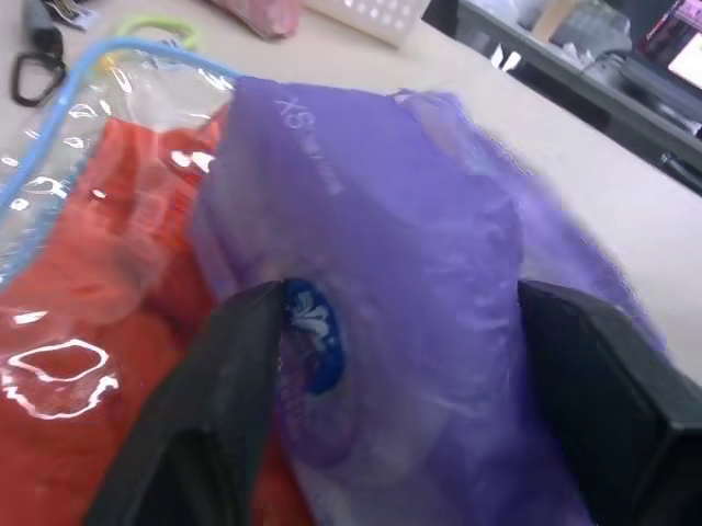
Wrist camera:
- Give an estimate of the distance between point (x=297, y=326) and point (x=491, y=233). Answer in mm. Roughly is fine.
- 47 mm
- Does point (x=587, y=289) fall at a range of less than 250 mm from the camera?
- Yes
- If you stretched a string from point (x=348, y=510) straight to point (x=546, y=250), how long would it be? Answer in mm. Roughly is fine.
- 77 mm
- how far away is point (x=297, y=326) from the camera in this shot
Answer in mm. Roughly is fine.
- 98 mm
